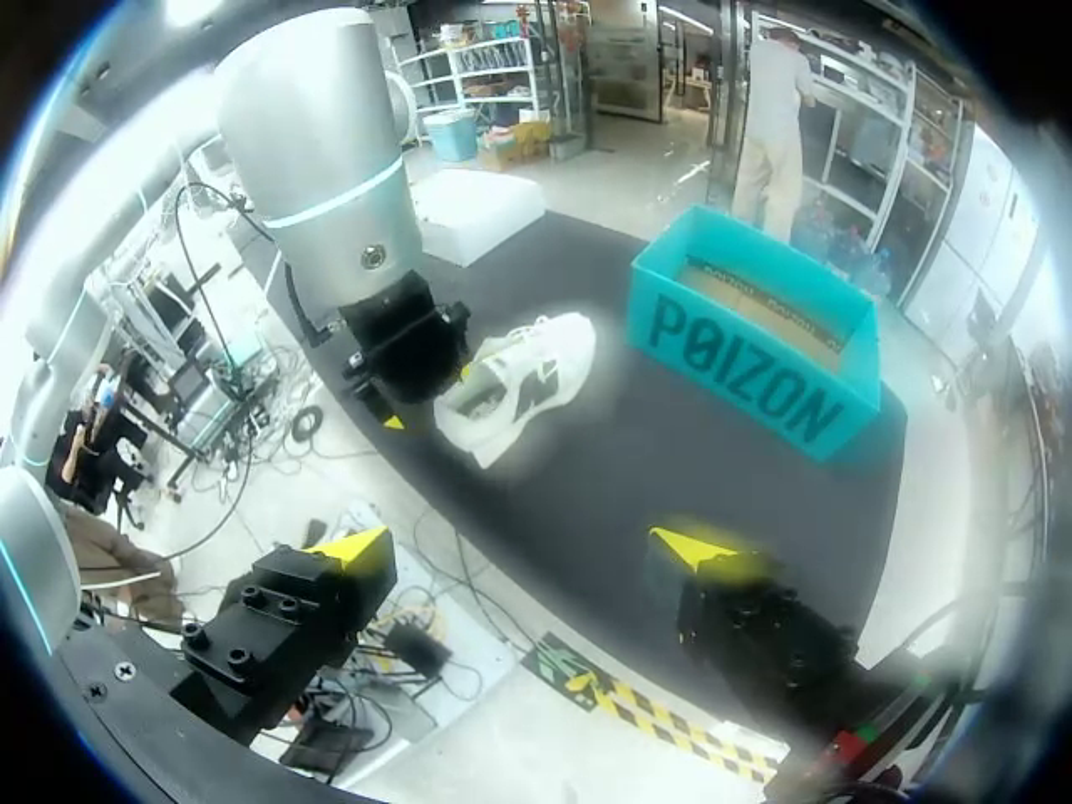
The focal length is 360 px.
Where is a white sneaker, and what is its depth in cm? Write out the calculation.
Position in the image: (530, 372)
Edge pixels: (486, 339), (543, 411)
Size in the image = sqrt((543 - 486)^2 + (411 - 339)^2) = 92 px
Real size ≈ 12.5 cm
Distance = focal length * real size / size in the image = 360 * 12.5 / 92 = 48.9 cm
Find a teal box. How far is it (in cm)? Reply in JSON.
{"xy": [806, 401], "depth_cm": 36.5}
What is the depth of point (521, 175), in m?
2.773
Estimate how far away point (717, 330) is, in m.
0.414
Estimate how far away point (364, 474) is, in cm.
134.0
